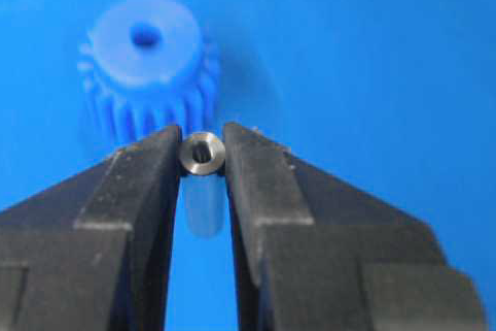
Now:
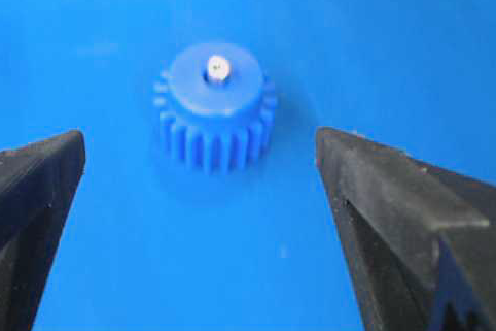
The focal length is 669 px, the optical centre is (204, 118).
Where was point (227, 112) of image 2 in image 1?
[160, 82]
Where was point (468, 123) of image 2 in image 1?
[436, 78]
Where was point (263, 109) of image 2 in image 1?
[203, 74]
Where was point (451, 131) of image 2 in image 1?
[417, 88]
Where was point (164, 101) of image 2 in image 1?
[91, 69]
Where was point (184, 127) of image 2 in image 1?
[111, 102]
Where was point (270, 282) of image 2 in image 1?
[214, 273]
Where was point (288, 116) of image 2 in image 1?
[235, 77]
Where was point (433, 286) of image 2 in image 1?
on the gripper
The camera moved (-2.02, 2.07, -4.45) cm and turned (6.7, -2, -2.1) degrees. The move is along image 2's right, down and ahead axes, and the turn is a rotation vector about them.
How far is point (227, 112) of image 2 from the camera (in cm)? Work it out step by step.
In image 1: (160, 82)
Lens distortion: small
With the camera's turn undone = (160, 82) rotated by (-6.7, 2, 2.1) degrees = (183, 159)
Disparity in y = 159 - 112 = 47 px
Pixels from centre = 159 - 118 = 41 px
Depth = (focal length * move down - pixels from centre * move ahead) / disparity = (669 * 2.07 - 41 * (-4.45)) / 47 = (1384.83 - (-182.45)) / 47 = 1567.28 / 47 = 33.3 cm
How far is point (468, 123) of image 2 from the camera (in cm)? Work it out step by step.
In image 1: (436, 78)
Lens distortion: small
With the camera's turn undone = (436, 78) rotated by (-6.7, 2, 2.1) degrees = (463, 165)
Disparity in y = 165 - 123 = 42 px
Pixels from centre = 165 - 118 = 47 px
Depth = (focal length * move down - pixels from centre * move ahead) / disparity = (669 * 2.07 - 47 * (-4.45)) / 42 = (1384.83 - (-209.15)) / 42 = 1593.98 / 42 = 38.0 cm
